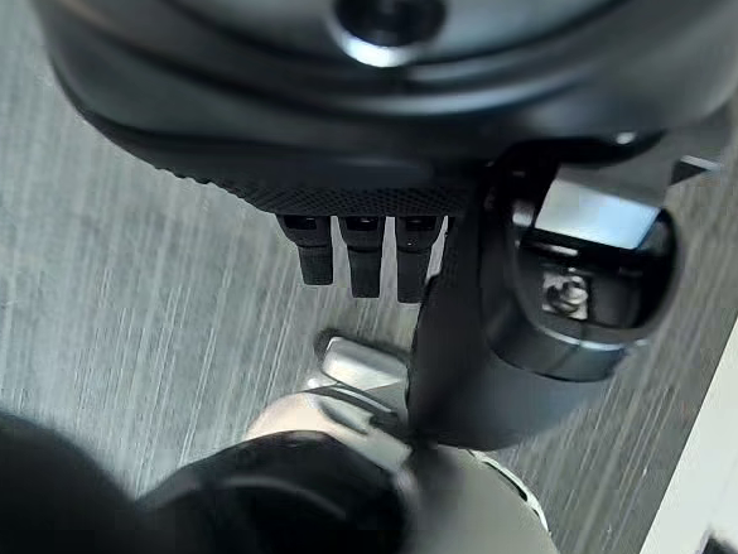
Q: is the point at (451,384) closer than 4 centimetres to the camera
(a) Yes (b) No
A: (b)
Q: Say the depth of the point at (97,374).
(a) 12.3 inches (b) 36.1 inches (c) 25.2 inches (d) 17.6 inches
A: (c)
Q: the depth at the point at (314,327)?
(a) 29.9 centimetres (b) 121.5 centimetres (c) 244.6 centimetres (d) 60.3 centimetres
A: (d)
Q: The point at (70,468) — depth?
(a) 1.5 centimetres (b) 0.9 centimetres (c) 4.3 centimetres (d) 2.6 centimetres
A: (c)
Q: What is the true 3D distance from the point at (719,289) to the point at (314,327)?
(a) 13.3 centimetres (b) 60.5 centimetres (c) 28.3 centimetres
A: (b)
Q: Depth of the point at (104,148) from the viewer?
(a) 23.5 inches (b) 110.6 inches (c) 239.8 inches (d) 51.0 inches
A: (a)
